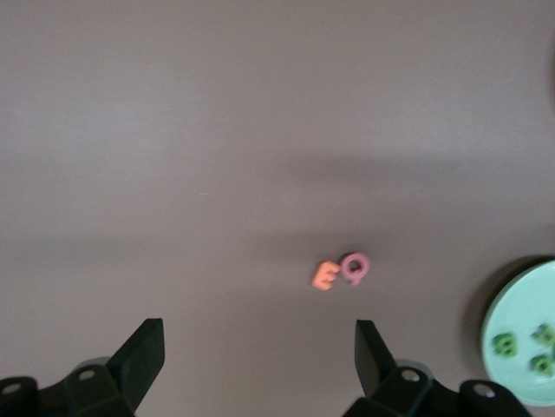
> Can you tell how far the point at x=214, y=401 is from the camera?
~424 mm
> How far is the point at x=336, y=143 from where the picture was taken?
~377 mm
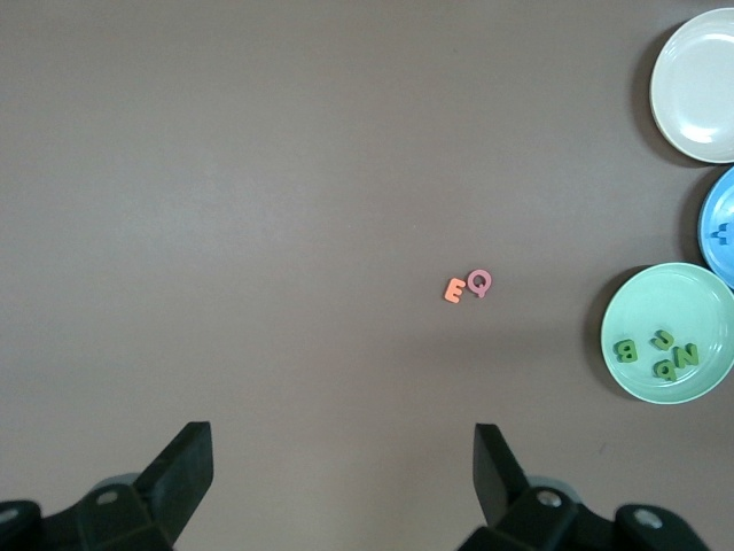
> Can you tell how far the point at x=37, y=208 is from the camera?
~600 mm
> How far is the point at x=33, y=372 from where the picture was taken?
~618 mm
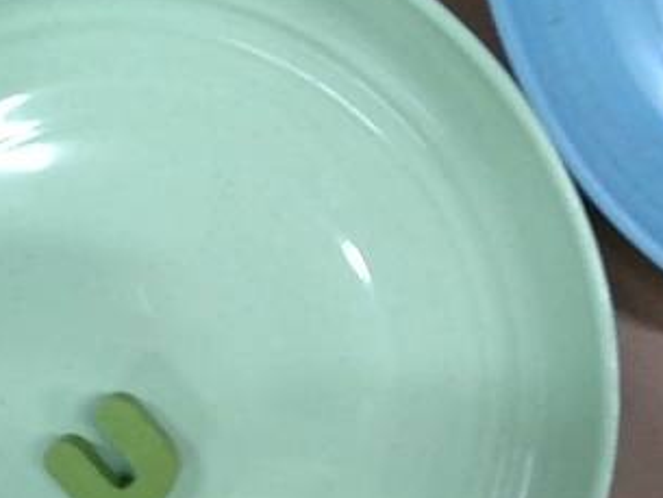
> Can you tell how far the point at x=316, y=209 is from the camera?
~181 mm
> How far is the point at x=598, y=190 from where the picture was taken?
~161 mm
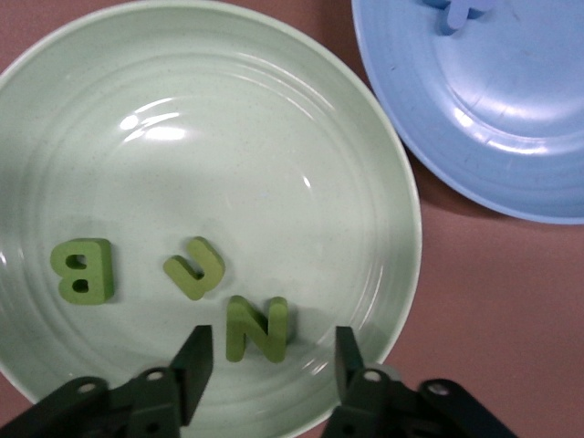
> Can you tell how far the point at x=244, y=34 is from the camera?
~143 mm
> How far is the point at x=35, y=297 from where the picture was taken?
~166 mm
